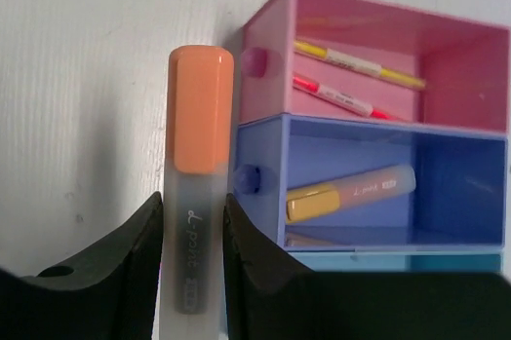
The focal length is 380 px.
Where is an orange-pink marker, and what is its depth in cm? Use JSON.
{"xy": [351, 195], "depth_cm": 27.9}
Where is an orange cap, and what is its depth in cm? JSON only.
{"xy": [198, 116], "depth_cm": 12.7}
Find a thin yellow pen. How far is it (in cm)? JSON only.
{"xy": [356, 63], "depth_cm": 29.0}
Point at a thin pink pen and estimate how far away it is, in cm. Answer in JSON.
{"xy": [341, 96], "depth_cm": 28.8}
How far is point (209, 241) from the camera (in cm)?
13.4
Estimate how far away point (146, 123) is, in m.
0.256
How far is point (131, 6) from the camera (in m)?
0.254
